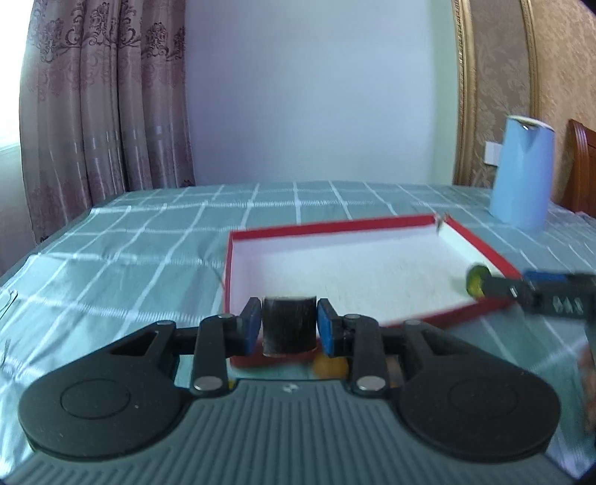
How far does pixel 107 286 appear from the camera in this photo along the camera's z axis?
283 mm

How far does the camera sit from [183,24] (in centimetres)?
98.8

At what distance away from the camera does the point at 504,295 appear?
0.156 m

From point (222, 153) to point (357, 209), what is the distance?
93.7 centimetres

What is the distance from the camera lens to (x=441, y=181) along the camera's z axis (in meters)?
1.024

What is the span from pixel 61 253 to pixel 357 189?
628 millimetres

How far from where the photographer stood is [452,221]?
0.369 m

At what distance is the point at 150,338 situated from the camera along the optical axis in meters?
0.084

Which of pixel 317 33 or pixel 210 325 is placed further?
pixel 317 33

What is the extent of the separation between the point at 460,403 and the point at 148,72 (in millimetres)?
1329

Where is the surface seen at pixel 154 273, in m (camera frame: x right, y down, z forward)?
(-0.167, 0.045, 0.312)

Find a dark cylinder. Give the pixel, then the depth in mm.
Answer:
[289, 324], 134 mm

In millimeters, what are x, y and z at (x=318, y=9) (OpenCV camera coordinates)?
(118, -960, 877)

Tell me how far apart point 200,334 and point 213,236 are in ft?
1.087

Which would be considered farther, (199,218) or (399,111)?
(399,111)

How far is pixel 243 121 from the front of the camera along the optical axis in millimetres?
1163

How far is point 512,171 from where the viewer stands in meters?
0.425

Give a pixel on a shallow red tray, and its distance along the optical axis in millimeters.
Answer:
(481, 248), 307 millimeters

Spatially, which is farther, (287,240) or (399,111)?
(399,111)
